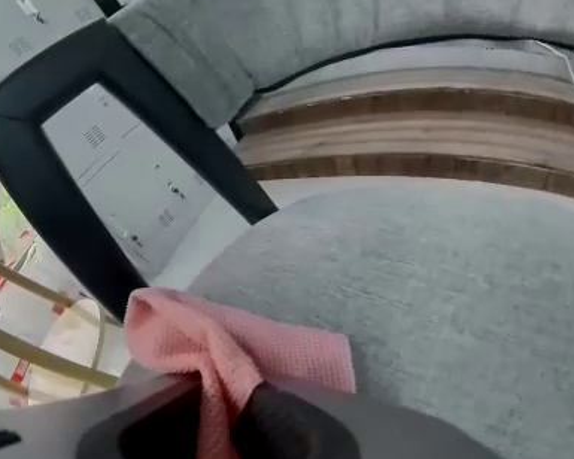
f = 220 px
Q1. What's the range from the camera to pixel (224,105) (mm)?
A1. I'd say 166 millimetres.

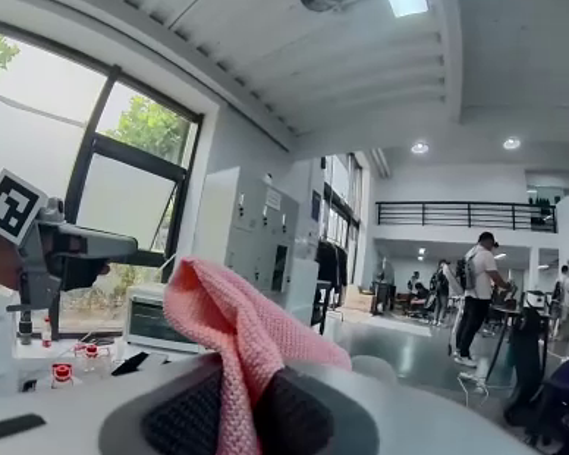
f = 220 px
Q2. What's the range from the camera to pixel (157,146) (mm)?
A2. I'd say 1669 millimetres.

